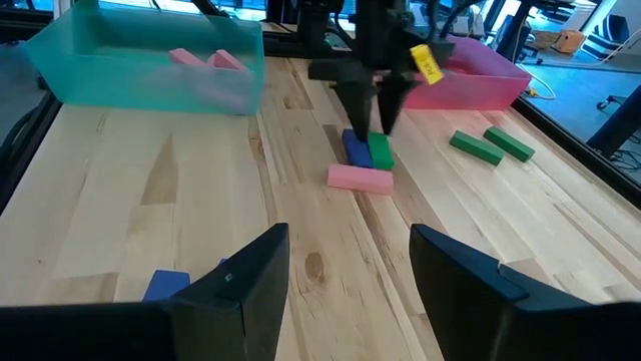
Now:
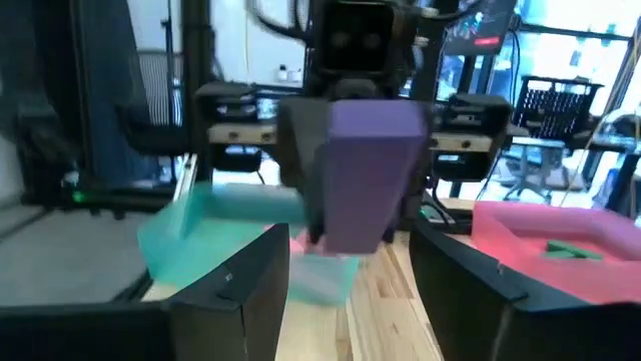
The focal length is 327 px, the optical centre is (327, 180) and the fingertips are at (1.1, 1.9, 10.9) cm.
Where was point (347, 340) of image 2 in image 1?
[258, 139]
